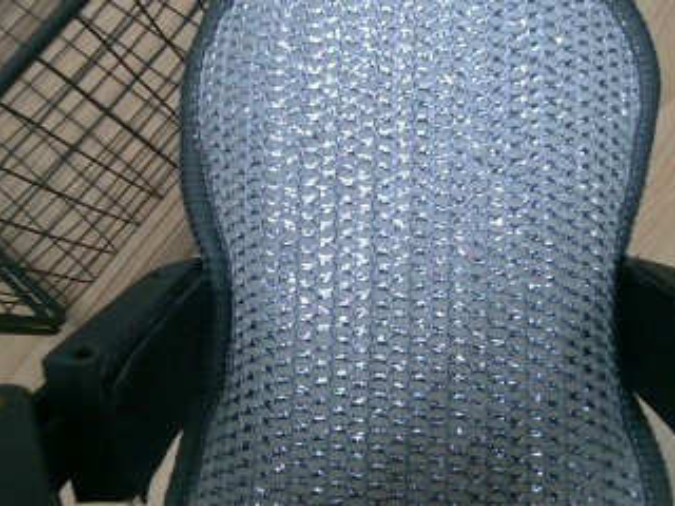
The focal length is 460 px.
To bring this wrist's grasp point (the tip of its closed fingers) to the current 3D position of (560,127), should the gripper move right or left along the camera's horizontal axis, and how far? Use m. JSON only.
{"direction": "right", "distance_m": 0.023}

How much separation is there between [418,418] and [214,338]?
0.128 feet

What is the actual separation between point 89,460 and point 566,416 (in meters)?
0.074

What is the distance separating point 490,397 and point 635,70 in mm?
64

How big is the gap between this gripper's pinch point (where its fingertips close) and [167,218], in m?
0.110

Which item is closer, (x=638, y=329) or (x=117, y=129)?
(x=638, y=329)

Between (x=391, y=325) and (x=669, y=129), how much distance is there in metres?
0.146

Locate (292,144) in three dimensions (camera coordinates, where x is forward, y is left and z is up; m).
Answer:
(0.080, 0.008, 0.019)

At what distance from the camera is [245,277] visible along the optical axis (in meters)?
0.081

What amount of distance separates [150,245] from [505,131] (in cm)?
14.6

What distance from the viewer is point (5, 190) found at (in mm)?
193

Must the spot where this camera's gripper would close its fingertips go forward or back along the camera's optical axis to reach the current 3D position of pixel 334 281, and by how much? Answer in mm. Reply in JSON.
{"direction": "back", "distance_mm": 34}

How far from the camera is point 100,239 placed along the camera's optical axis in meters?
0.185

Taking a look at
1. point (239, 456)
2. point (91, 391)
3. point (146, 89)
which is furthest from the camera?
point (146, 89)

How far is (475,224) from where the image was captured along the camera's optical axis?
7.8cm

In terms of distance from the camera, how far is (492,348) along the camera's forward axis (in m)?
0.077

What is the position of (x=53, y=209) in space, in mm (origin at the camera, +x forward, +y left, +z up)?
(189, 114, 17)

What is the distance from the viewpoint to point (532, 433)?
0.252 feet

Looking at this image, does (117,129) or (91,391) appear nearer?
(91,391)

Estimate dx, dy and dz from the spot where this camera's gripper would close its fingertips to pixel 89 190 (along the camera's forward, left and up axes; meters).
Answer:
(0.077, 0.115, 0.033)

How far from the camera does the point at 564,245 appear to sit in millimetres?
78

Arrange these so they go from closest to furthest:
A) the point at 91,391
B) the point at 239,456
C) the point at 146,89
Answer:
the point at 91,391, the point at 239,456, the point at 146,89

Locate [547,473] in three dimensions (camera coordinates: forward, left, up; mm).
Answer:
(76, -36, -38)

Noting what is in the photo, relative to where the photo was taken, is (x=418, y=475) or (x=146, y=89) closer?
(x=418, y=475)

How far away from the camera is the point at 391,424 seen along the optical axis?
77 millimetres

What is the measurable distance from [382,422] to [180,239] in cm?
12.8

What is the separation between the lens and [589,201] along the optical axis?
0.258ft
